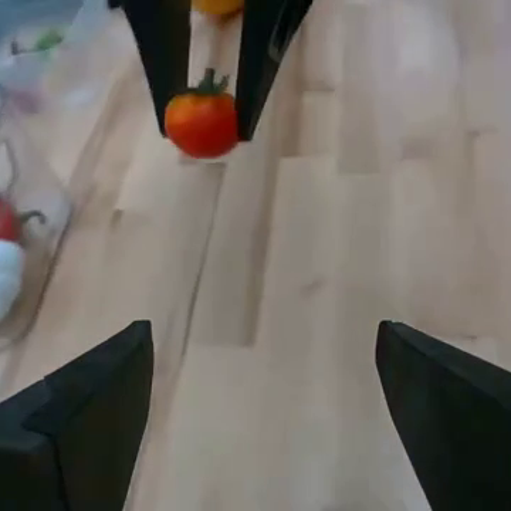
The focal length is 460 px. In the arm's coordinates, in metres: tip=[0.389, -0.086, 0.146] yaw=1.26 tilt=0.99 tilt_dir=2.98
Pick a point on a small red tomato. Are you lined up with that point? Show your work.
Small red tomato: pixel (200, 115)
Spot straight below the gripper: (315, 472)
Offset right in the picture ≈ -0.023 m
Offset up in the picture ≈ 0.104 m
Picture right, in the arm's axes = (cos(yaw), sin(yaw)) = (cos(1.26), sin(1.26)) = (0.306, 0.952)
Picture up, in the arm's axes = (-sin(yaw), cos(yaw)) = (-0.952, 0.306)
Move = offset right · picture right + offset up · picture up = -0.023 · (0.306, 0.952) + 0.104 · (-0.952, 0.306) = (-0.106, 0.010) m
New position = tip + move = (0.389, -0.086) + (-0.106, 0.010) = (0.283, -0.076) m
Distance to move = √((-0.106)² + 0.010²) = 0.106 m
Lined up (within 0.02 m)? 0.106 ≥ 0.02, so no
